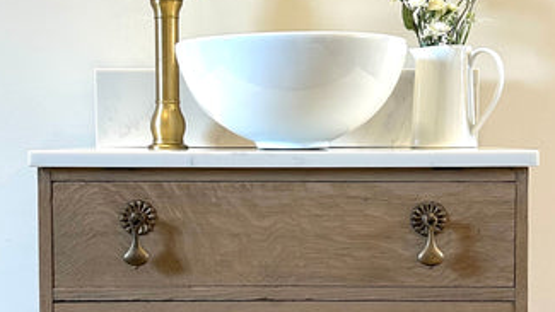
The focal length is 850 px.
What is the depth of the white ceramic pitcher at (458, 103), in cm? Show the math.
Endpoints: (457, 45), (457, 149)
Physical size ≈ 14.9 cm
Apparent size = 149 − 45 = 104 px
Distance = focal length × physical size / apparent size = 850 × 14.9 / 104 = 121.8 cm
